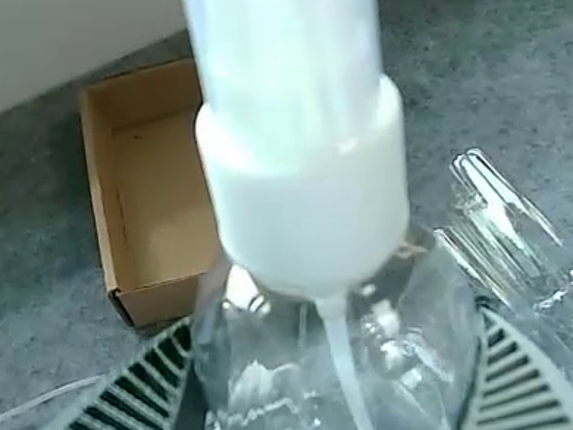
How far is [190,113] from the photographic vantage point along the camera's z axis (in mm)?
455

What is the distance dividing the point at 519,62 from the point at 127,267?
28.7 cm

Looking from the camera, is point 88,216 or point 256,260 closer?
point 256,260

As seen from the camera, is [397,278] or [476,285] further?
[476,285]

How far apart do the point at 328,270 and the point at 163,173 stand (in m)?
0.34

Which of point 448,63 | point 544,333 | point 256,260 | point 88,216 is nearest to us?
point 256,260

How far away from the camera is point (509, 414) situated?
3.76 inches

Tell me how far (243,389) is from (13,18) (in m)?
0.40

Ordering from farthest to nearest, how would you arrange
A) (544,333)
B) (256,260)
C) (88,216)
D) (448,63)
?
(448,63), (88,216), (544,333), (256,260)

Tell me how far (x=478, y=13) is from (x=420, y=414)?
433 mm

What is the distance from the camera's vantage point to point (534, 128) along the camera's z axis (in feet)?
1.37

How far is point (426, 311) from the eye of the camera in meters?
0.11

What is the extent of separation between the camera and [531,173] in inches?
15.64

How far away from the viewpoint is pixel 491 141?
1.358 ft

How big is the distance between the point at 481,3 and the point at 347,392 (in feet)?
1.46

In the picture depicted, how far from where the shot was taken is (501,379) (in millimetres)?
103

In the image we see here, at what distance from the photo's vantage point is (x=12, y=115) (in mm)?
478

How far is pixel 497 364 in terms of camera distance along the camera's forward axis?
4.18 inches

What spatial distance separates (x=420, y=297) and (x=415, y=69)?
375mm

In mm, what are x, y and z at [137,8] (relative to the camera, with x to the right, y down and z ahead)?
(-105, -146, 469)

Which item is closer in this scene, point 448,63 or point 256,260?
point 256,260

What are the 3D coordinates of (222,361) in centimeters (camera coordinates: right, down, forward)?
(-1.1, 2.5, 11.0)

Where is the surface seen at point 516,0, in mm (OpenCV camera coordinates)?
(163, -152, 486)
